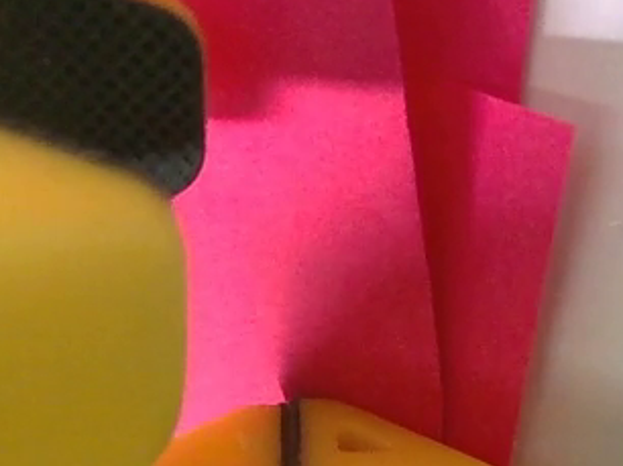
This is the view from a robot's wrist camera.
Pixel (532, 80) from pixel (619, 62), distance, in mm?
8

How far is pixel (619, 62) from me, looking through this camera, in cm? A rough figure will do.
7

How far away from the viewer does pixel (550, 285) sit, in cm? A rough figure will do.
8

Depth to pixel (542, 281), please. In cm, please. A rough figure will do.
8

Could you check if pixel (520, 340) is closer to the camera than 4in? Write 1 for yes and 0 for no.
1

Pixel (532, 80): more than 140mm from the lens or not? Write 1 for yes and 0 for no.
0

